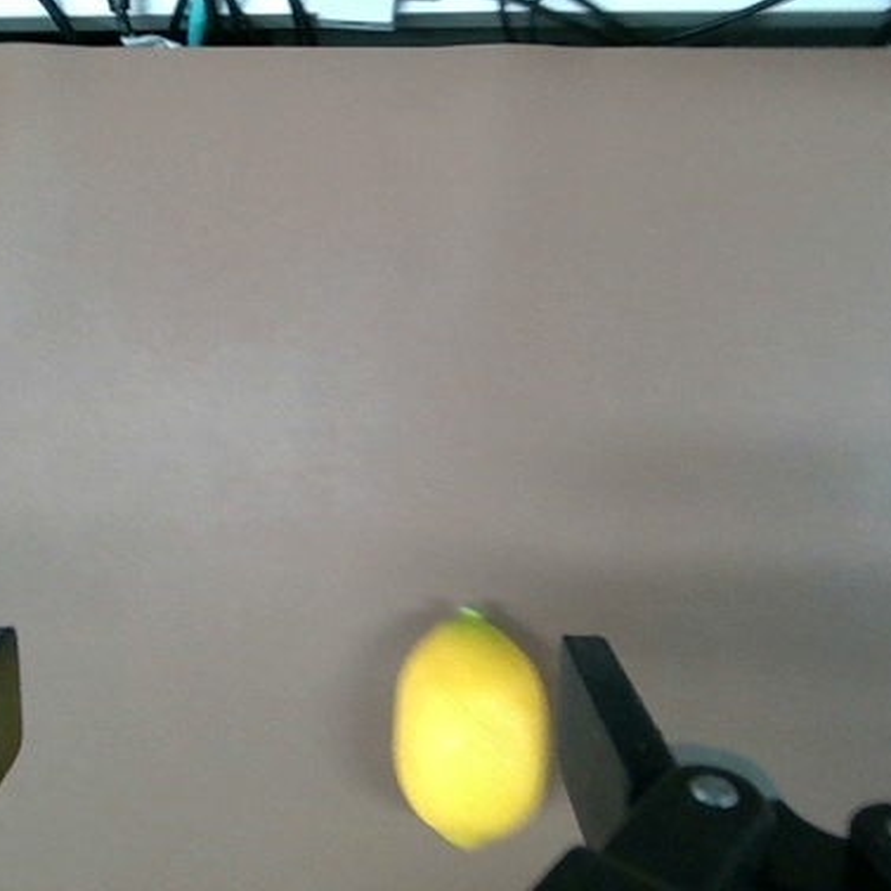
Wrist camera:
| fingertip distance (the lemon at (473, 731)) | 23 cm. |
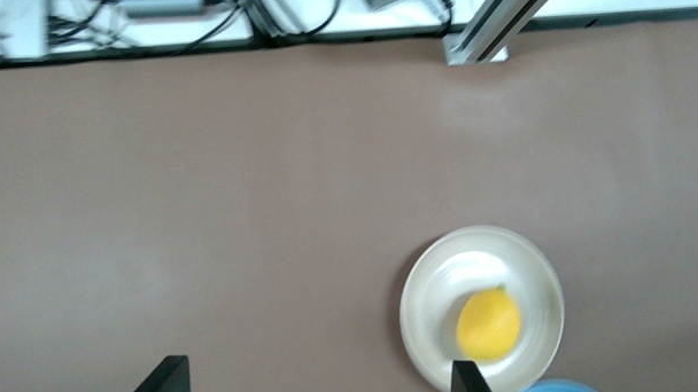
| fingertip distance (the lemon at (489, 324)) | 36 cm. |
